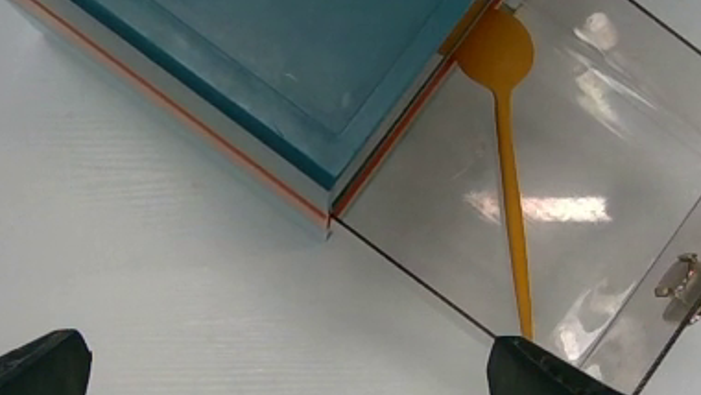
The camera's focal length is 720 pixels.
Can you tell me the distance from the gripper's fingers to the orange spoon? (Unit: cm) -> 26 cm
